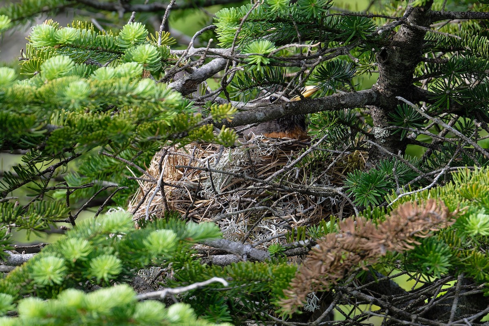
Give me the direct distance from pixel 328,152 to the thick tree branch at 301,107. -> About 4.2 inches
How much is the distance from pixel 384,112 to pixel 475,105? -> About 2.7 inches
Depth check: is pixel 142,54 in front of pixel 328,152 from the camera's point of view? Return a boolean. -> True
Give the depth of the thick tree branch at 301,107 relative to the camera. -> About 19.3 inches
What's the range from the camera to pixel 384,112? -> About 21.5 inches
